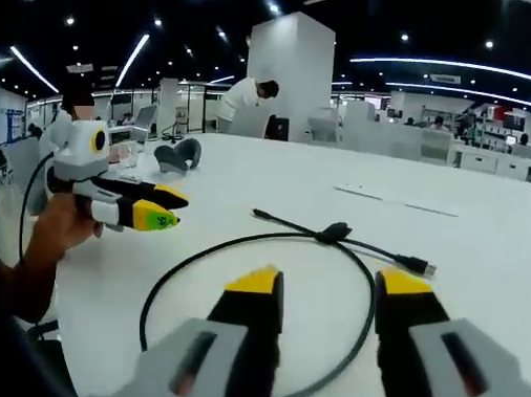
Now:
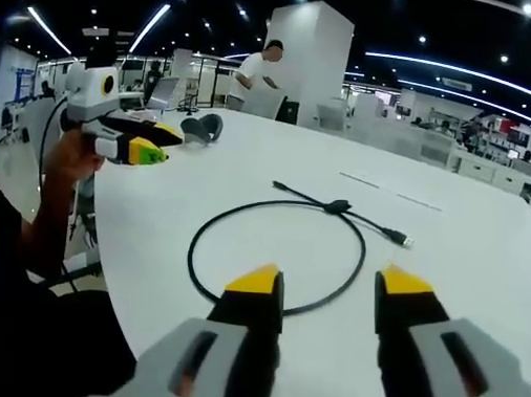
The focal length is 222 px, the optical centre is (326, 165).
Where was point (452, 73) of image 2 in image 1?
[439, 68]
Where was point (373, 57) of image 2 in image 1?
[358, 63]
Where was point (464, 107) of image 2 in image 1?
[455, 100]
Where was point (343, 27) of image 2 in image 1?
[324, 36]
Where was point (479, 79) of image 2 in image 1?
[466, 69]
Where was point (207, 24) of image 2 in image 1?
[189, 50]
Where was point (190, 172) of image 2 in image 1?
hidden
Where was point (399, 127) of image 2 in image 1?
[394, 129]
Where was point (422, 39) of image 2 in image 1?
[404, 37]
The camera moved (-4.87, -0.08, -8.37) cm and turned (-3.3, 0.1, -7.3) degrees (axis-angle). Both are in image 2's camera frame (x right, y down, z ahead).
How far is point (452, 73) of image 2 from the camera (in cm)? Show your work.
In image 1: (439, 68)
Lens distortion: too large to triangulate
Depth by eye ≈ 526.0 cm
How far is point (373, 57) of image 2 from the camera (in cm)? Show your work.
In image 1: (358, 63)
Lens distortion: too large to triangulate
Depth by eye ≈ 576.5 cm
